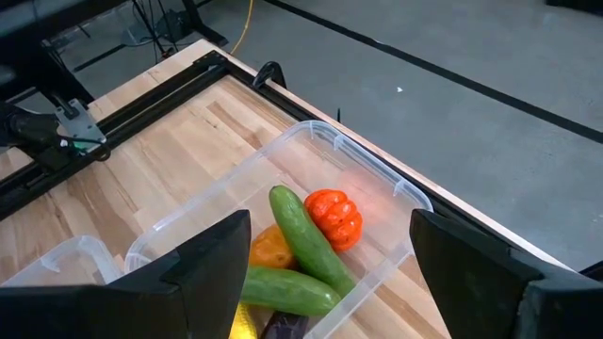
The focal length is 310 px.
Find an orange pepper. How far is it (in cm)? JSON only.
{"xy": [335, 216], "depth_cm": 36.7}
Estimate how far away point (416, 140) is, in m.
1.617
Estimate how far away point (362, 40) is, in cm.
223.8
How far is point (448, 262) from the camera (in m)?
0.083
